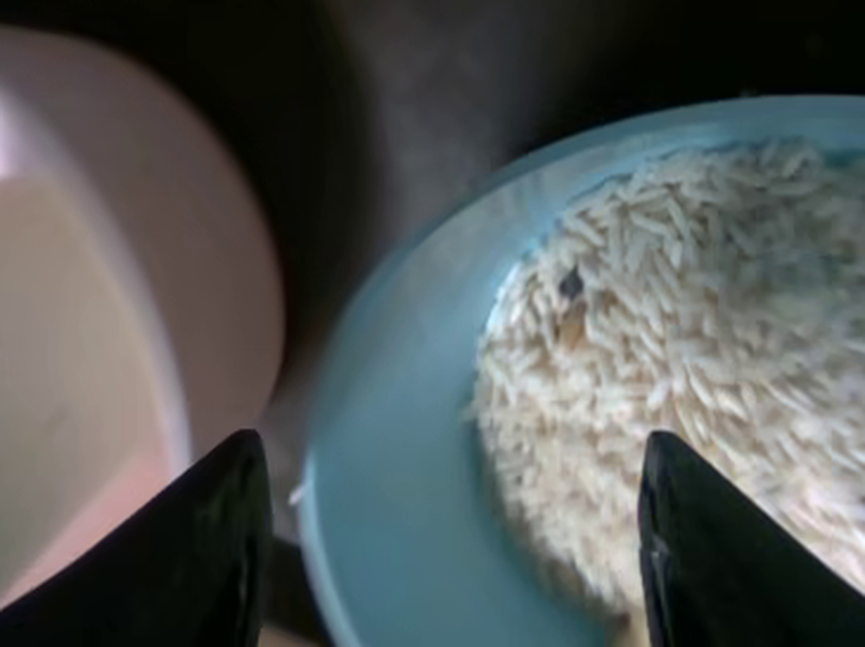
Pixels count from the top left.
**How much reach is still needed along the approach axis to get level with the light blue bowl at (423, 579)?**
The gripper's remaining advance to be level with the light blue bowl at (423, 579) is 0.5 in.

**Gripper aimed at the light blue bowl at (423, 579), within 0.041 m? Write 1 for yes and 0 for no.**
1

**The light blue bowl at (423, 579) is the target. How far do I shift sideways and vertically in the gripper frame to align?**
The sideways and vertical offset from the gripper's axis to the light blue bowl at (423, 579) is 0.1 in to the left and 1.2 in down.

